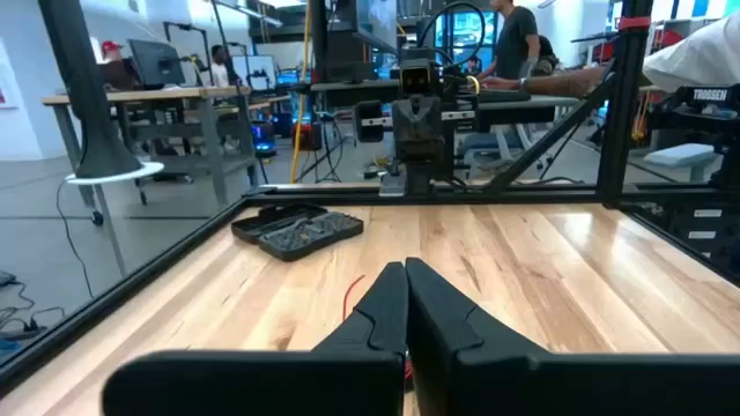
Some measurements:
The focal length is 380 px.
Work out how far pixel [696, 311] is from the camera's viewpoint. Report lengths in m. 0.392
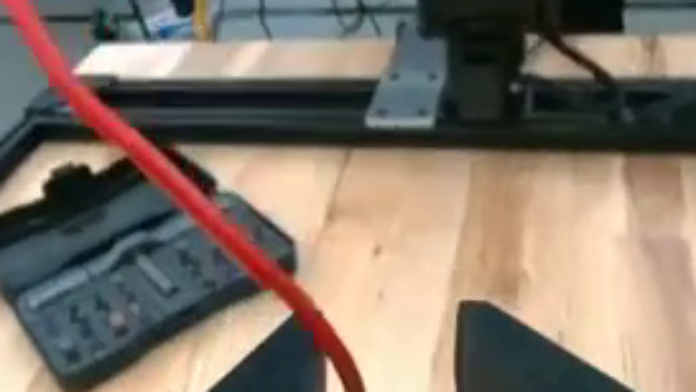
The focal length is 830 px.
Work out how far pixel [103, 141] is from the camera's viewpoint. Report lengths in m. 0.656
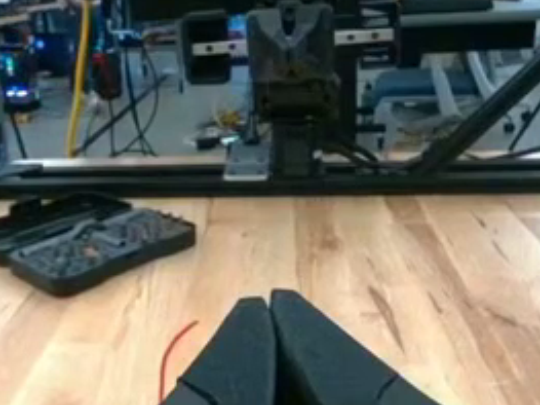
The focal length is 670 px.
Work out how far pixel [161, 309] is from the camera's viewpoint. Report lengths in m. 0.516
